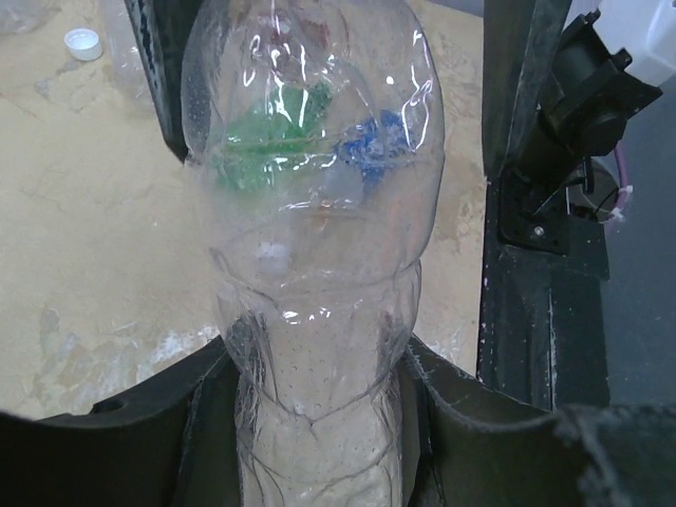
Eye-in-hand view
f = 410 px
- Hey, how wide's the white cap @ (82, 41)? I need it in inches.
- 1.3 in
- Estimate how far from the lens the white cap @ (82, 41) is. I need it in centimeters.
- 41.5 cm
